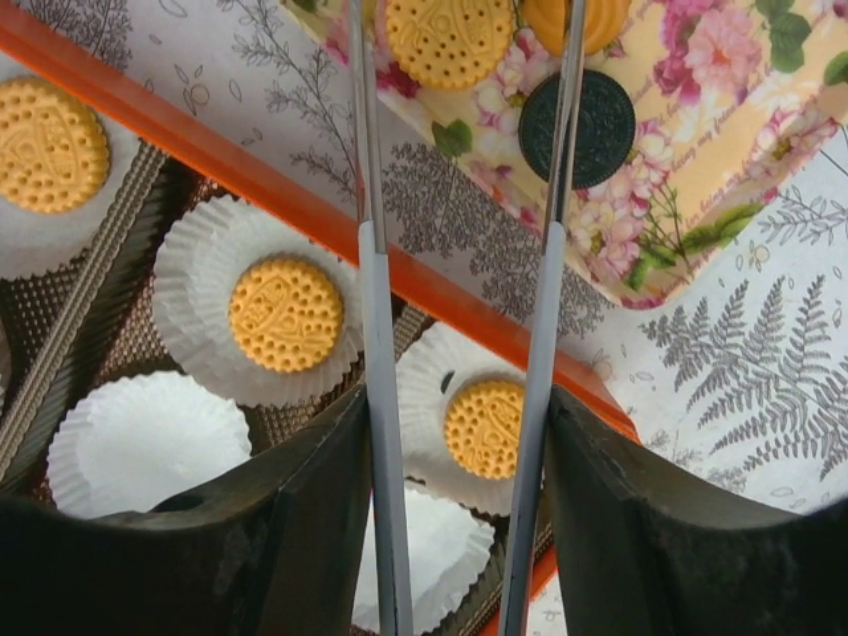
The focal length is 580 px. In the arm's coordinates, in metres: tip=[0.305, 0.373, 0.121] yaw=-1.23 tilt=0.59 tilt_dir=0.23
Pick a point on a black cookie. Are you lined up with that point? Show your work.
Black cookie: at (606, 118)
Spot straight below the gripper: (448, 332)
Gap right in the image ≈ 0.064 m
Gap up in the image ≈ 0.074 m
Image right, in the arm's axes = (cos(yaw), sin(yaw)) = (cos(-1.23), sin(-1.23)) = (0.334, -0.942)
Image up, in the arm's axes = (-sin(yaw), cos(yaw)) = (0.942, 0.334)
Move = gap right × image right + gap up × image up = 0.064 × (0.334, -0.942) + 0.074 × (0.942, 0.334) = (0.091, -0.036) m
New position = tip + move = (0.305, 0.373) + (0.091, -0.036) = (0.396, 0.337) m
Length of the move = √(0.091² + (-0.036)²) = 0.098 m
Lined up (within 0.02 m)? 0.098 ≥ 0.02, so no
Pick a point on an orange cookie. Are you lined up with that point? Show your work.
Orange cookie: at (285, 301)
Spot straight below the gripper: (448, 332)
Gap right in the image ≈ -0.066 m
Gap up in the image ≈ 0.002 m
Image right, in the arm's axes = (cos(yaw), sin(yaw)) = (cos(-1.23), sin(-1.23)) = (0.334, -0.942)
Image up, in the arm's axes = (-sin(yaw), cos(yaw)) = (0.942, 0.334)
Move = gap right × image right + gap up × image up = -0.066 × (0.334, -0.942) + 0.002 × (0.942, 0.334) = (-0.020, 0.063) m
New position = tip + move = (0.305, 0.373) + (-0.020, 0.063) = (0.285, 0.436) m
Length of the move = √((-0.020)² + 0.063²) = 0.066 m
Lined up (within 0.02 m)? 0.066 ≥ 0.02, so no
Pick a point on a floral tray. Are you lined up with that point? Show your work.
Floral tray: at (746, 73)
Spot straight below the gripper: (448, 332)
Gap right in the image ≈ 0.127 m
Gap up in the image ≈ 0.092 m
Image right, in the arm's axes = (cos(yaw), sin(yaw)) = (cos(-1.23), sin(-1.23)) = (0.334, -0.942)
Image up, in the arm's axes = (-sin(yaw), cos(yaw)) = (0.942, 0.334)
Move = gap right × image right + gap up × image up = 0.127 × (0.334, -0.942) + 0.092 × (0.942, 0.334) = (0.129, -0.089) m
New position = tip + move = (0.305, 0.373) + (0.129, -0.089) = (0.434, 0.284) m
Length of the move = √(0.129² + (-0.089)²) = 0.157 m
Lined up (within 0.02 m)? 0.157 ≥ 0.02, so no
